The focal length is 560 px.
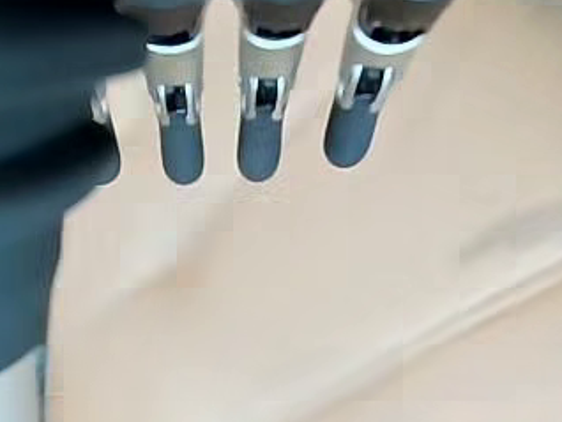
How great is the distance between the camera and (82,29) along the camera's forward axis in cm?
5.1

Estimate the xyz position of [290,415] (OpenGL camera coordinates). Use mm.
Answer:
(7, -118, -319)

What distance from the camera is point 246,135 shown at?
0.183 meters

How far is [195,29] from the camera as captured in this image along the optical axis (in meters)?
0.133

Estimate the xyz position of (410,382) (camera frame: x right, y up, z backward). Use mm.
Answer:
(63, -85, -288)

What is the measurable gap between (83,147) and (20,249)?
13 millimetres

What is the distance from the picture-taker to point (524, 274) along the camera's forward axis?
0.280m

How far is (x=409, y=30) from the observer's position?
143 mm

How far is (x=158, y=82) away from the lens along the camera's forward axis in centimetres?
15.0

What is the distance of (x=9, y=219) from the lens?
49mm

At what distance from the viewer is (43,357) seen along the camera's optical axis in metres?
0.066

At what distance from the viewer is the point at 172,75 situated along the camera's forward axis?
14.5 cm

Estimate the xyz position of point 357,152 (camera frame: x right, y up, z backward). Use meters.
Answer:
(0.026, 0.020, -0.217)

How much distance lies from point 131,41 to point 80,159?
1.3cm
